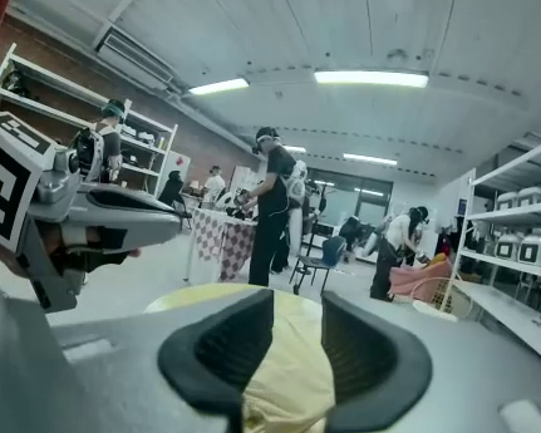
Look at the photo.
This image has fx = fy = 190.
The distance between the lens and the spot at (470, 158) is 238cm.
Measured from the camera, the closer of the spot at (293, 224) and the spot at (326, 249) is the spot at (293, 224).
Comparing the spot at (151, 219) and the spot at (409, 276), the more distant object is the spot at (409, 276).
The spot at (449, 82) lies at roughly 120cm from the camera.
